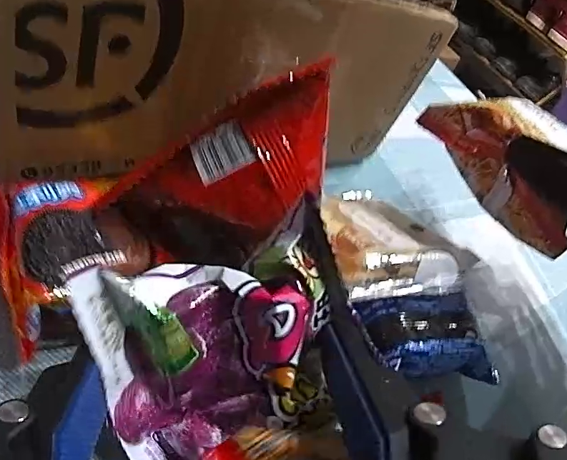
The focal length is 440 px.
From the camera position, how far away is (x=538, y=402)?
0.27 m

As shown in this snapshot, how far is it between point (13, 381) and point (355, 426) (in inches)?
6.09

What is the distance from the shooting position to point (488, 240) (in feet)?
1.17

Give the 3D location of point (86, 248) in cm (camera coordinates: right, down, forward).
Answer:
(-8.5, 0.9, 17.7)

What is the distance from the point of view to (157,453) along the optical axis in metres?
0.14

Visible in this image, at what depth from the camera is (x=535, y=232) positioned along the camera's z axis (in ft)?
0.84

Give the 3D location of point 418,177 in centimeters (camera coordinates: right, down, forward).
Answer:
(11.8, -4.4, 36.8)

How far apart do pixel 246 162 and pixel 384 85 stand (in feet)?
0.43

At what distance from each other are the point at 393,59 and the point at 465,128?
7.1cm

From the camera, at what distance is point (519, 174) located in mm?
250

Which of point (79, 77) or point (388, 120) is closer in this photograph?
point (79, 77)

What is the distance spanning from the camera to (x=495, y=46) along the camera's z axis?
77.16 inches

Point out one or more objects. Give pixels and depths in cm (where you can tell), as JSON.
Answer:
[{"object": "red chip bag", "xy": [258, 166], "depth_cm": 17.5}, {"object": "Oreo pack", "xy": [59, 245], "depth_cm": 17.1}, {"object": "blue pack", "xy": [422, 338], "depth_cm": 21.2}, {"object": "open SF cardboard box", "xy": [166, 52], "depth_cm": 18.3}, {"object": "purple snack bag", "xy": [209, 345]}]

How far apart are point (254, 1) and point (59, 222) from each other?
132mm

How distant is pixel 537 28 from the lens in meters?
1.65

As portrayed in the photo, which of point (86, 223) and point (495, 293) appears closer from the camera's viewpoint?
point (86, 223)

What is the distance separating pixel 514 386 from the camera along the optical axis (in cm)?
26.7

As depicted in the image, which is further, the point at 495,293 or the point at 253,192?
the point at 495,293
